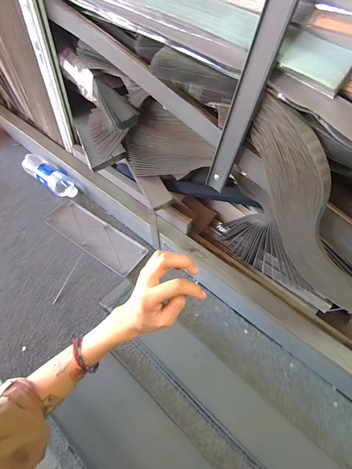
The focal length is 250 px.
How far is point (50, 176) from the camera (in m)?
0.730
